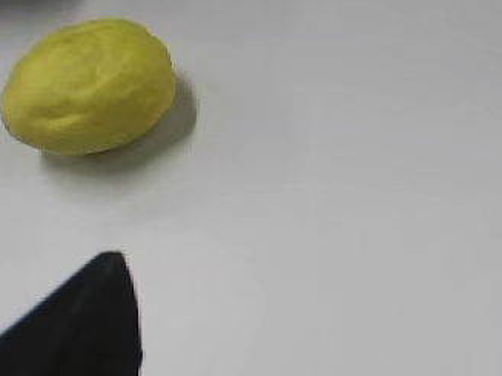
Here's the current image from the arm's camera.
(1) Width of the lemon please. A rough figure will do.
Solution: approx. 8 cm
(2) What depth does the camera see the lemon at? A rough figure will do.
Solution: approx. 34 cm
